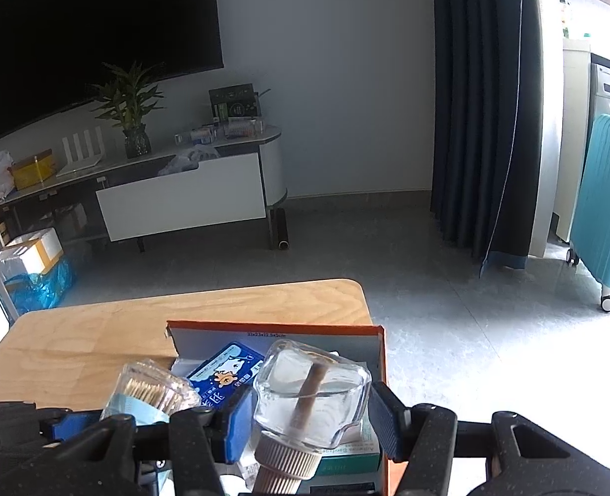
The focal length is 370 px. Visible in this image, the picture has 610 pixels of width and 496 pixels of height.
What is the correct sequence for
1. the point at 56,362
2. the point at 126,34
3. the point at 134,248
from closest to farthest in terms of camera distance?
the point at 56,362
the point at 126,34
the point at 134,248

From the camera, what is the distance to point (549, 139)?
992 mm

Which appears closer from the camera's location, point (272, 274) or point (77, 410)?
point (77, 410)

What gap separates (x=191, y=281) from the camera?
128.5 cm

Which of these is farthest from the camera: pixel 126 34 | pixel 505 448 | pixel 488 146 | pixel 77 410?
pixel 126 34

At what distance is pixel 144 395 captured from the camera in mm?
159

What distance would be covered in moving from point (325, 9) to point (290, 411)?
62.48 inches

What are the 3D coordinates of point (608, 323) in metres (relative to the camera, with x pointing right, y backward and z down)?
(0.968, -0.870, 0.195)

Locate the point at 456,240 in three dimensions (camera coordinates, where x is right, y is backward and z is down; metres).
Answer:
(0.580, -1.349, -0.041)

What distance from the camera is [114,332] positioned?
44.1 cm

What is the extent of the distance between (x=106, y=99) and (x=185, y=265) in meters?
0.76

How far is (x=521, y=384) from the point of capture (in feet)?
2.42

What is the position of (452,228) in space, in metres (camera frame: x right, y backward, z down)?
(0.562, -1.347, -0.086)

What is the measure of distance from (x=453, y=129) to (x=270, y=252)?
83.5 centimetres

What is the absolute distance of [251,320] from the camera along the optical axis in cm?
44.2

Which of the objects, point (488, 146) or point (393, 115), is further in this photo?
point (393, 115)

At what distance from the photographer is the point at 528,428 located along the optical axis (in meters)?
0.07

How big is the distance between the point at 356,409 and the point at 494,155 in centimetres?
115.9

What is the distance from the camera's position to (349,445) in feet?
0.78

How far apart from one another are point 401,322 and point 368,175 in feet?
2.83

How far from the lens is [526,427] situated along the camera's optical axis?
73 mm

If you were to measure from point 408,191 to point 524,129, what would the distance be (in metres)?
0.77

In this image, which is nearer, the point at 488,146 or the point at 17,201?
the point at 488,146
